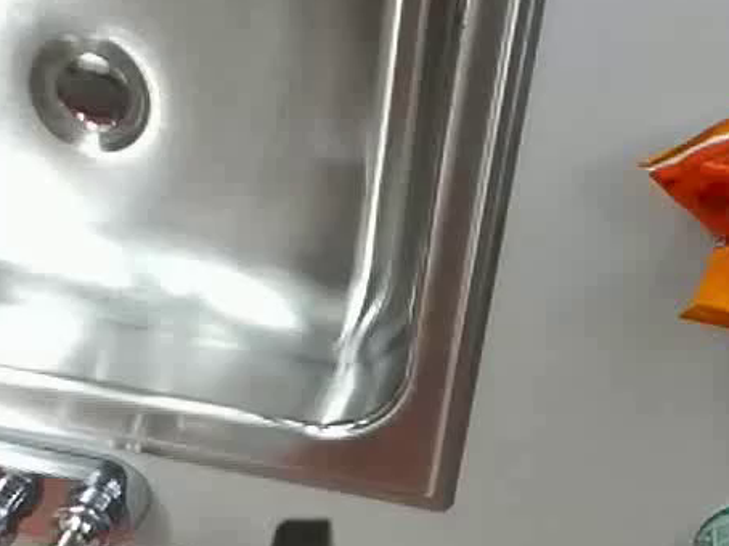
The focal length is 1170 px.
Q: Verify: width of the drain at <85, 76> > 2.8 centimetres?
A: yep
